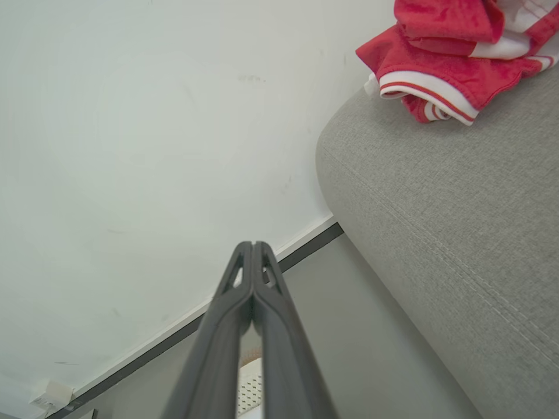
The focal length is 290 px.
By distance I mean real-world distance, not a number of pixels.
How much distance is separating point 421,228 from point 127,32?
20.18 inches

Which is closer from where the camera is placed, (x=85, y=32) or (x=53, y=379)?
(x=85, y=32)

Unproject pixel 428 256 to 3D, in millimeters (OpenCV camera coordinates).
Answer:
(119, 38, 234)

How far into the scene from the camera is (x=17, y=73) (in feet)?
1.413

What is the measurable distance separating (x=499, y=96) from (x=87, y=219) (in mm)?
685

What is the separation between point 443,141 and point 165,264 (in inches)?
24.54

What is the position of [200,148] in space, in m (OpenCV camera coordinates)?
(-0.159, -0.122, 0.563)

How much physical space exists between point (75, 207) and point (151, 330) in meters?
0.418

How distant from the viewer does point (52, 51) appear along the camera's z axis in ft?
1.419

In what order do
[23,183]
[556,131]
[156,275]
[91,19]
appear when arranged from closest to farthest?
[556,131] < [91,19] < [23,183] < [156,275]

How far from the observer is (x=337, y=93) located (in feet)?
1.898

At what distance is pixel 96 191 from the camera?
552 mm

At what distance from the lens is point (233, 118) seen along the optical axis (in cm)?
55.2

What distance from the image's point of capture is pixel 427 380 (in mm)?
430

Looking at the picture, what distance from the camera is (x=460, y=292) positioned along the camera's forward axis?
206 millimetres

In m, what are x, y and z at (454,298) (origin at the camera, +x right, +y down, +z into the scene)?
(0.128, 0.065, 0.211)

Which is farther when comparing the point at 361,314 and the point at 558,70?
the point at 361,314

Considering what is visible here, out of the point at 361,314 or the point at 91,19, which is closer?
the point at 91,19

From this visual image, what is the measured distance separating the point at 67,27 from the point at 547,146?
1.994 ft

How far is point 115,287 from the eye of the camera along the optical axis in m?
0.671

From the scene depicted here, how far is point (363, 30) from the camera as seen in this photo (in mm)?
535

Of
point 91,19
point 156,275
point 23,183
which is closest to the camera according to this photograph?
point 91,19

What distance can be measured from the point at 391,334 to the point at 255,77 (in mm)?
526
